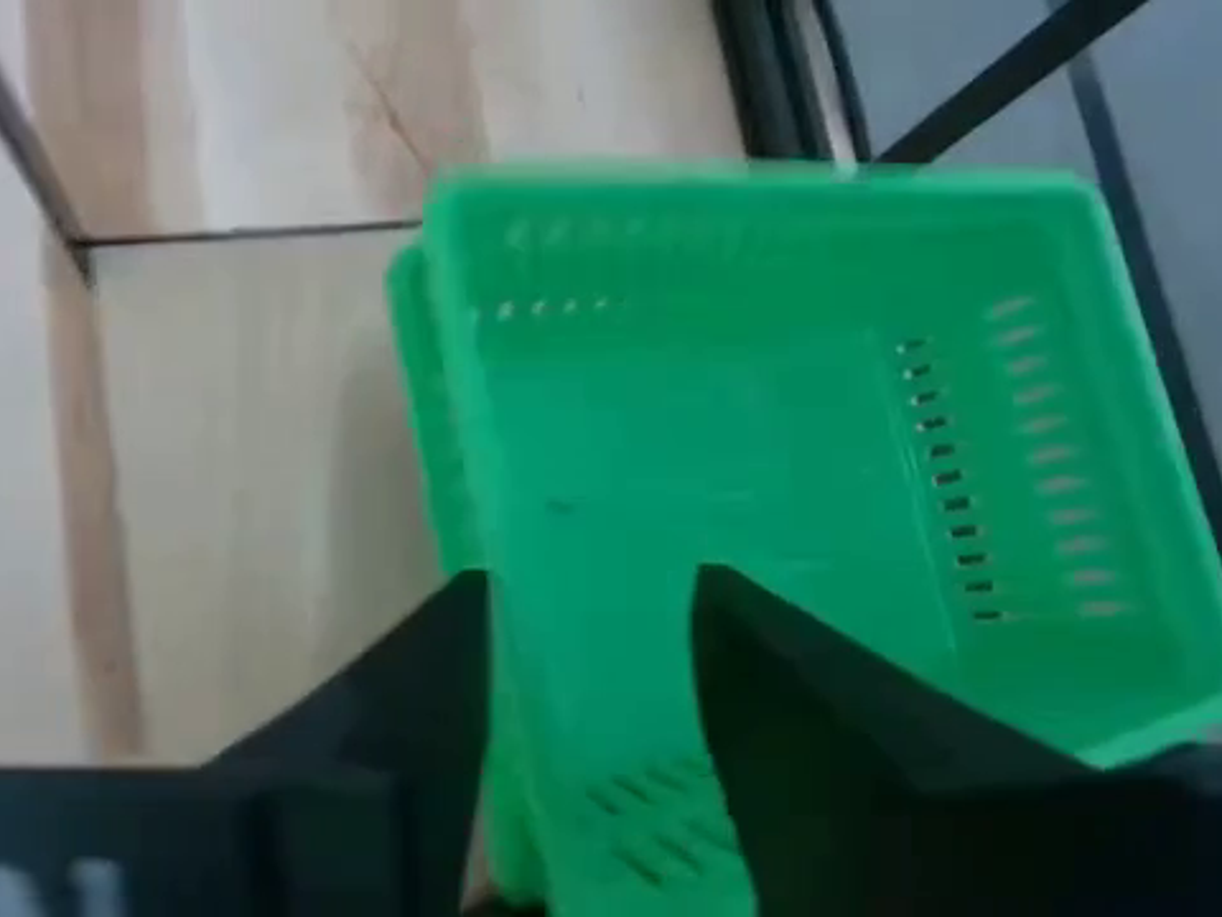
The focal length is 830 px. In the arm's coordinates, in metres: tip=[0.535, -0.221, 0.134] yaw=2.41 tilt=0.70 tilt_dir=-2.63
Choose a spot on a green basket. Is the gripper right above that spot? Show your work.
Green basket: at (785, 459)
Spot straight below the gripper: (428, 659)
Gap right in the picture ≈ 0.080 m
Gap up in the picture ≈ 0.048 m
Picture right, in the arm's axes = (cos(yaw), sin(yaw)) = (cos(2.41), sin(2.41)) = (-0.744, 0.668)
Picture up, in the arm's axes = (-sin(yaw), cos(yaw)) = (-0.668, -0.744)
Move = gap right × picture right + gap up × picture up = 0.080 × (-0.744, 0.668) + 0.048 × (-0.668, -0.744) = (-0.092, 0.018) m
Target = tip + move = (0.535, -0.221) + (-0.092, 0.018) = (0.443, -0.203) m
Distance to move = √((-0.092)² + 0.018²) = 0.094 m
Lined up (within 0.02 m)? 0.094 ≥ 0.02, so no
